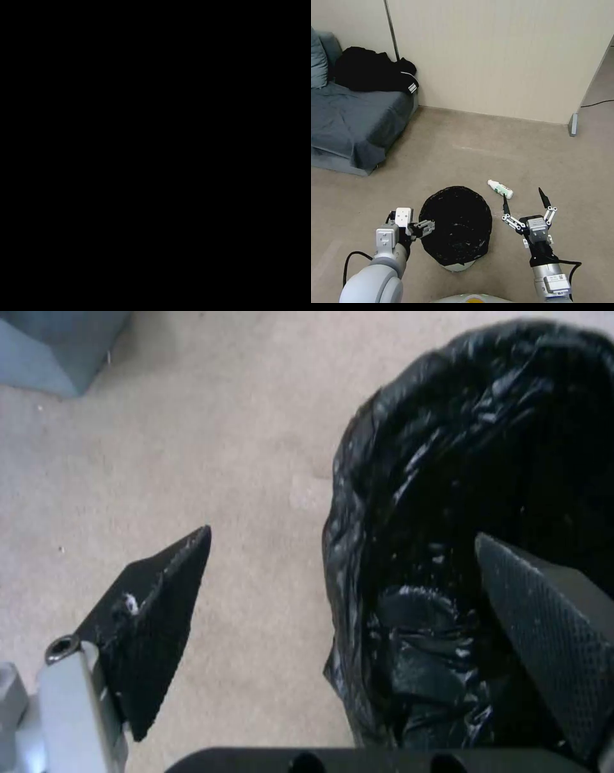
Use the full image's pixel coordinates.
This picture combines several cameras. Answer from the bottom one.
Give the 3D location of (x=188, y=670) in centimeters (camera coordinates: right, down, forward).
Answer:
(-13.9, 11.0, 37.0)

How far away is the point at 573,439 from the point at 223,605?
0.355 metres

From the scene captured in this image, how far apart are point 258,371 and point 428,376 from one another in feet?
1.406

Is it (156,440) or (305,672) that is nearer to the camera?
(305,672)

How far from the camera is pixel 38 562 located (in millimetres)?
414

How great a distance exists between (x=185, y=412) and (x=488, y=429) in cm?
45.7

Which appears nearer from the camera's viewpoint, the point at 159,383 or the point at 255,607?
the point at 255,607

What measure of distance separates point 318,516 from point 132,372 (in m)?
0.386

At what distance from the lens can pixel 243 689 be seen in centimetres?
36.4

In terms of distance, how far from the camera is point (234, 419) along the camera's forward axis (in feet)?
1.669

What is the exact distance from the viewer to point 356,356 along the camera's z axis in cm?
56.5

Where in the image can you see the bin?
(447, 567)

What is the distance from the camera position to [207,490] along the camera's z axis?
46.0 centimetres

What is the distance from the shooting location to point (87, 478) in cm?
46.3

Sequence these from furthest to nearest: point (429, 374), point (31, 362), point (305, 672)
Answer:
point (31, 362), point (305, 672), point (429, 374)

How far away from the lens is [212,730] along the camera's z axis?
1.143 ft

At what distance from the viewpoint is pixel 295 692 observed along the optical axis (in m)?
0.364

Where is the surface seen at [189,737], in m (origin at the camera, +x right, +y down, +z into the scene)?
(-0.129, 0.158, 0.346)
